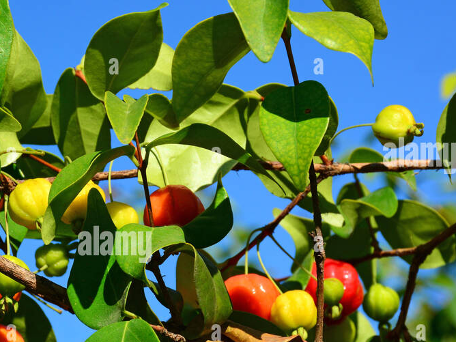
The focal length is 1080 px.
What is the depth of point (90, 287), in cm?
35.1
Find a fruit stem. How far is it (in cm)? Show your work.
Position in the image: (7, 222)
Edge pixels: (5, 194), (8, 254)
Span in the image = sqrt((8 - 5)^2 + (254 - 194)^2) = 60 px
Actual span ≈ 2.1 cm
Depth = focal length * actual span / span in the image = 1080 * 2.1 / 60 = 37.8 cm
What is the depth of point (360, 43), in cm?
33.7
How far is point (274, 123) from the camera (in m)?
0.347
